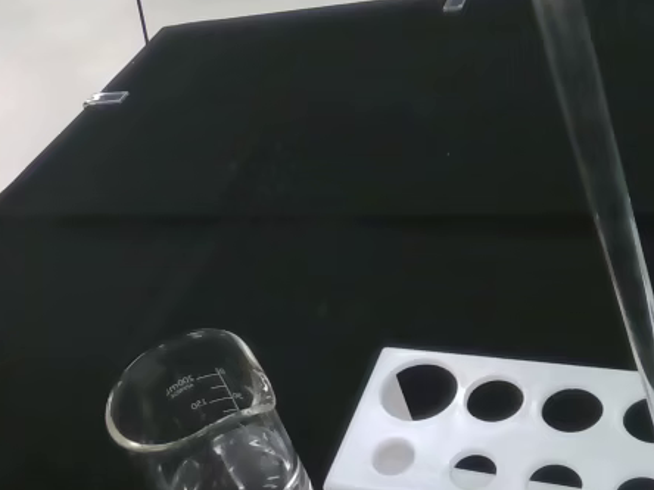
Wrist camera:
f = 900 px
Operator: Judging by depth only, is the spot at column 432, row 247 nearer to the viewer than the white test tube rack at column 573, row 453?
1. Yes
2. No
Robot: 2
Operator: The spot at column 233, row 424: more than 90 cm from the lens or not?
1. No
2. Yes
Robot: 1
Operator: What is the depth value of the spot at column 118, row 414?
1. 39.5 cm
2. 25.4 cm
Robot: 1
